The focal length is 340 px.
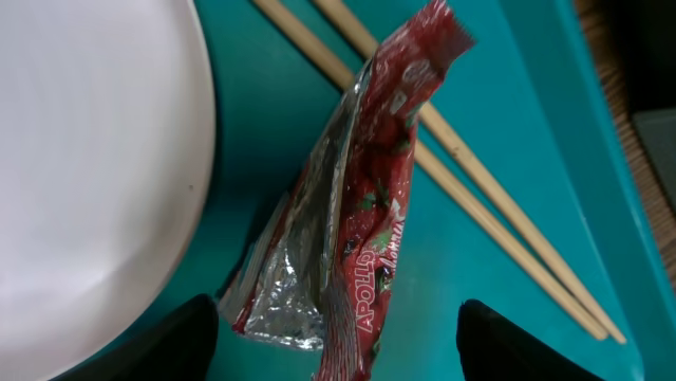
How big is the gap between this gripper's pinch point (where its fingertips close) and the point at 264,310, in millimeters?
35

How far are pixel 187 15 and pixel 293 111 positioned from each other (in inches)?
1.71

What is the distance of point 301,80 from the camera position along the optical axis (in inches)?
4.82

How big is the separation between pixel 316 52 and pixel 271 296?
8.5 centimetres

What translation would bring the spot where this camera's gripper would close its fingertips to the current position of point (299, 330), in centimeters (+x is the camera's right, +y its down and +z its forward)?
(-1.3, 1.5, 2.4)

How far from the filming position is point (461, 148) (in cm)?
13.2

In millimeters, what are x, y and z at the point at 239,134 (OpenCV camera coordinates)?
(-35, -20, 122)

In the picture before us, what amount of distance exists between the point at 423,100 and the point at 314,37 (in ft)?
0.169

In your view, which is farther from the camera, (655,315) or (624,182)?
(655,315)

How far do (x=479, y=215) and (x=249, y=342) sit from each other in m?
0.106

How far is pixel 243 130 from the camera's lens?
0.401 ft

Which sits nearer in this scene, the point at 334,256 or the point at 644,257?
the point at 334,256

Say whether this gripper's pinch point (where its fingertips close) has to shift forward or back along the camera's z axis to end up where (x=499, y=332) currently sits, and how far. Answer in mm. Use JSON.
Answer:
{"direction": "back", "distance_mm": 22}

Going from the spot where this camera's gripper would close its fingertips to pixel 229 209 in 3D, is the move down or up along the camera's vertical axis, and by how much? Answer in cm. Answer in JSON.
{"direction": "up", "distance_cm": 2.7}

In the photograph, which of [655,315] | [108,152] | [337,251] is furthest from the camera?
[655,315]

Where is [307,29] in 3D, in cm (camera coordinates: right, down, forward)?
(-1.0, -5.5, 11.6)

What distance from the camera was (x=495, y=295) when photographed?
15.6cm

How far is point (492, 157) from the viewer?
14.2 centimetres

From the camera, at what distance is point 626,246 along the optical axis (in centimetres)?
15.0

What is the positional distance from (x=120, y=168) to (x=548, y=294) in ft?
0.614

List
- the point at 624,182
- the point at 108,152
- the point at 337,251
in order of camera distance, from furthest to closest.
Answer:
the point at 624,182 → the point at 108,152 → the point at 337,251

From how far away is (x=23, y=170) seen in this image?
4.36 inches

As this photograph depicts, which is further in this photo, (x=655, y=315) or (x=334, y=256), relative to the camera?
(x=655, y=315)

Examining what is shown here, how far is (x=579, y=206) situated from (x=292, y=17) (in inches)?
5.73

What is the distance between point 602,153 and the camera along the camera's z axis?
137 millimetres

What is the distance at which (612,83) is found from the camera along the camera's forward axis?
0.477ft

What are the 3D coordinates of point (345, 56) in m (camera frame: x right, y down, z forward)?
(0.003, -0.048, 0.122)
